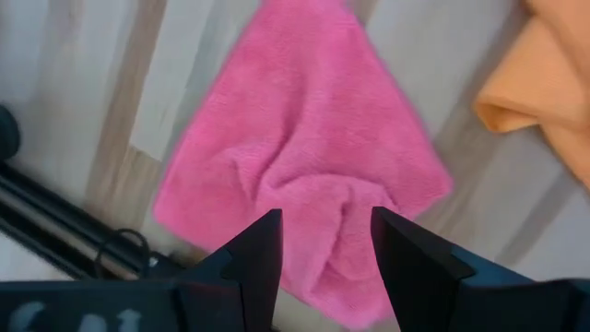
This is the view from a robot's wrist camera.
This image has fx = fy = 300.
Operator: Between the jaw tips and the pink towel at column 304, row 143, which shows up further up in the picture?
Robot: the pink towel at column 304, row 143
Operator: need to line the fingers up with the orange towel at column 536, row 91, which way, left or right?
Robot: right
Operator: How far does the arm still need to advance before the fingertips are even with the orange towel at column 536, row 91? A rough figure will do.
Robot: 4 inches
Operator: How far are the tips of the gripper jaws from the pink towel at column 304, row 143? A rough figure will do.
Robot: 6 inches
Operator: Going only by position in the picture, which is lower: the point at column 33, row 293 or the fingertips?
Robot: the point at column 33, row 293
